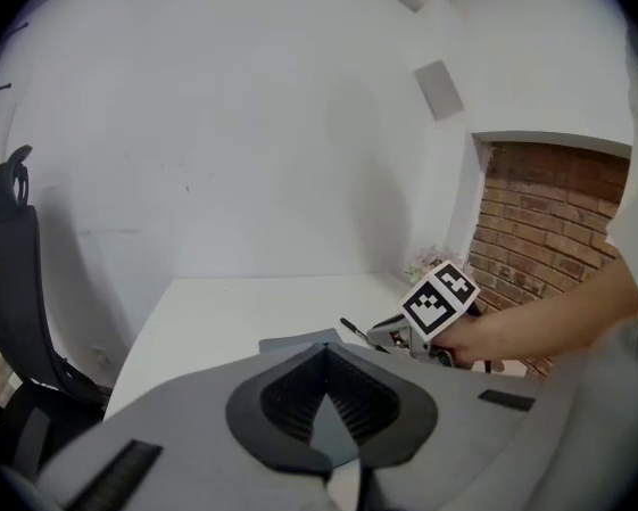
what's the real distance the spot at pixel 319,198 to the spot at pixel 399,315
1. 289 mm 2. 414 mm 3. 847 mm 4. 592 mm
2
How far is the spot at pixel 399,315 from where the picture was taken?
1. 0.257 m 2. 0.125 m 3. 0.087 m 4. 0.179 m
1
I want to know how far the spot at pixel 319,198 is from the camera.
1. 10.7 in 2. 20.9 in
2
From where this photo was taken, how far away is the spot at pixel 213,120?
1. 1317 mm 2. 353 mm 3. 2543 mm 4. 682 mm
2
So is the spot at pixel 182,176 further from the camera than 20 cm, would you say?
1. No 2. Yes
2
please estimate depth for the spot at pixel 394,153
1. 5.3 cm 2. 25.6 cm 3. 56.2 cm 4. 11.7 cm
3
